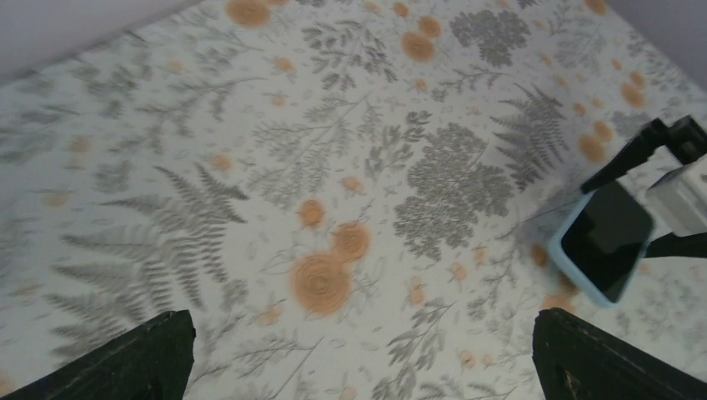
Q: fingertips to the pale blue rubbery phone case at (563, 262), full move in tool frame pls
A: Right: 180 millimetres / down: 113 millimetres / forward: 194 millimetres.
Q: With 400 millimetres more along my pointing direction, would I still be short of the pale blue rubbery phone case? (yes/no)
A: No.
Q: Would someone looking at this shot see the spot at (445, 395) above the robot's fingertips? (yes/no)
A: No.
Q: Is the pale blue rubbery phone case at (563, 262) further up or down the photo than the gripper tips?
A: Up.
